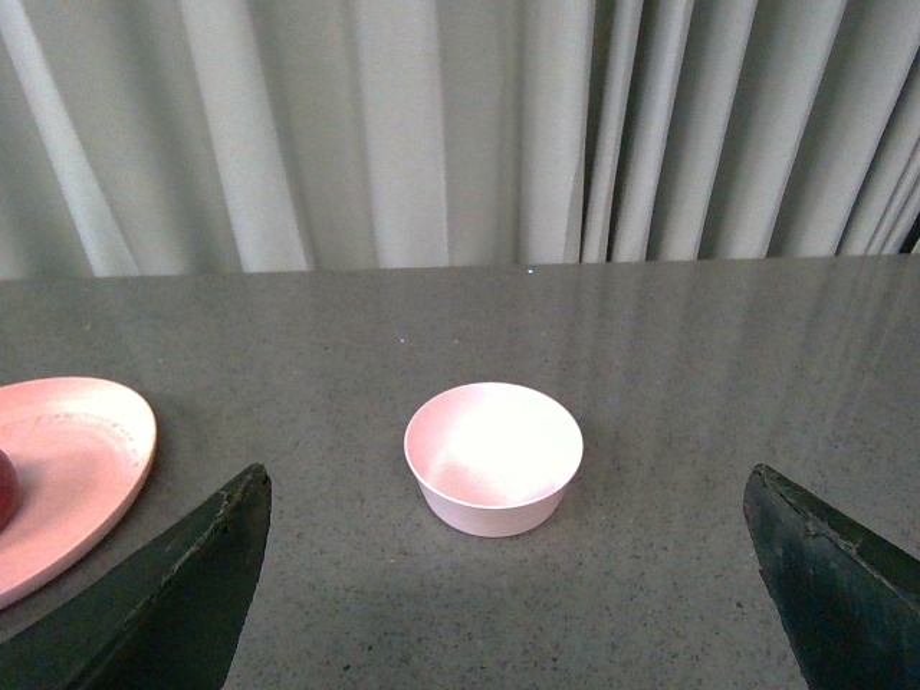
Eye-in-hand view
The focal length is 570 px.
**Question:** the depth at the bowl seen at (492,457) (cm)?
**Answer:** 43.0

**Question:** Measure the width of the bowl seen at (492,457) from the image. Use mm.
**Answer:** 117

